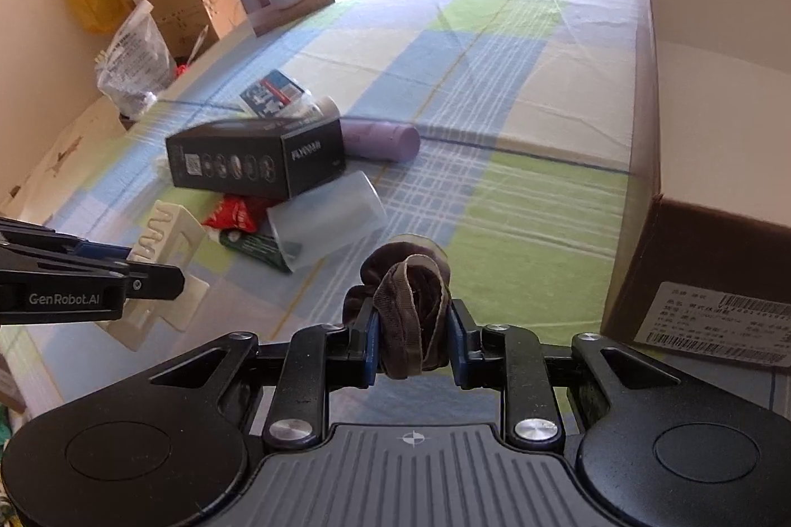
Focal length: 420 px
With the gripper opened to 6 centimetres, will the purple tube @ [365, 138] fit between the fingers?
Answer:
Yes
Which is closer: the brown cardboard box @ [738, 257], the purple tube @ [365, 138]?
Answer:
The brown cardboard box
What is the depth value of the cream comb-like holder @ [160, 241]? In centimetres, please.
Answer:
19.1 centimetres
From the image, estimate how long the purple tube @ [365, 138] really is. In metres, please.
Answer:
0.063 metres
